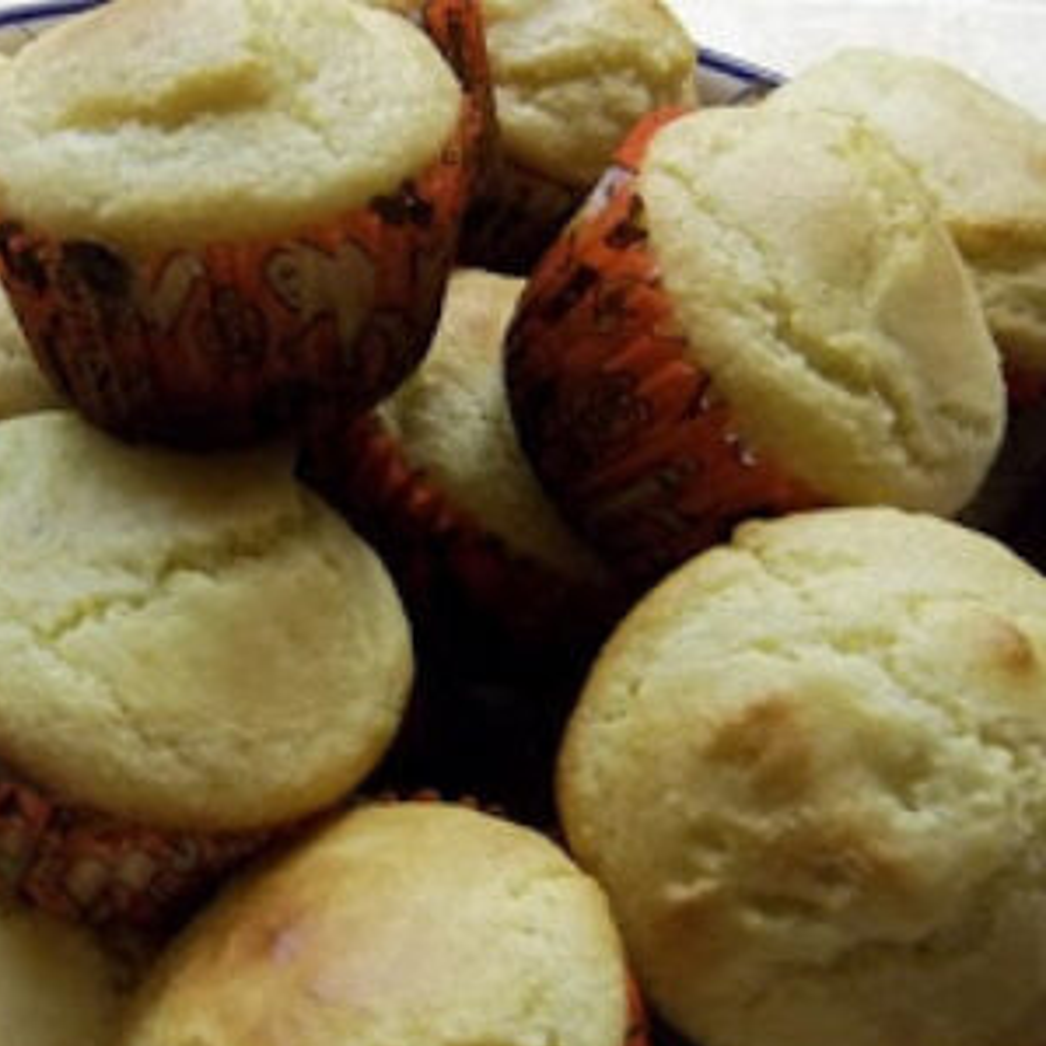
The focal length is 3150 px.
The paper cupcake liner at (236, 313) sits 41.7cm from the camera.
